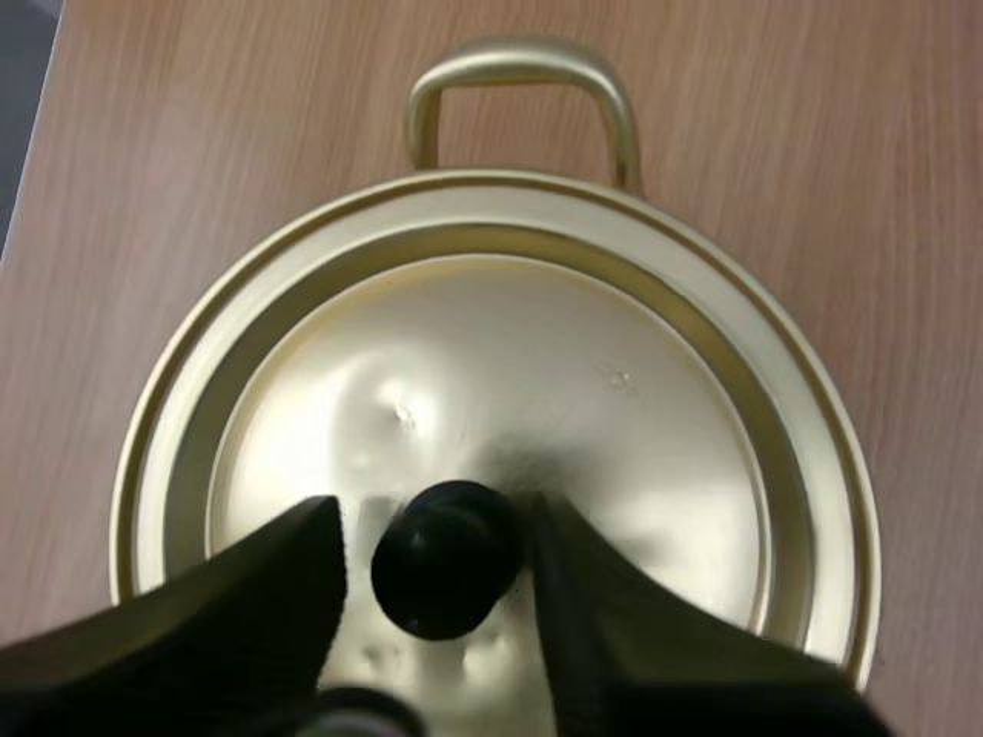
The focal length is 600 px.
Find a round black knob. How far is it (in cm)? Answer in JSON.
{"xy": [449, 556], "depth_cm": 11.5}
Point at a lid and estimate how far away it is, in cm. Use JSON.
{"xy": [513, 330], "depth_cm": 14.0}
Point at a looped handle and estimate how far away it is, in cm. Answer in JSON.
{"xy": [489, 62], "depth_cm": 12.2}
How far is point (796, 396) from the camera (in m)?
0.12
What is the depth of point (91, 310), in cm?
23.8
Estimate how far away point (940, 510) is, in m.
0.18
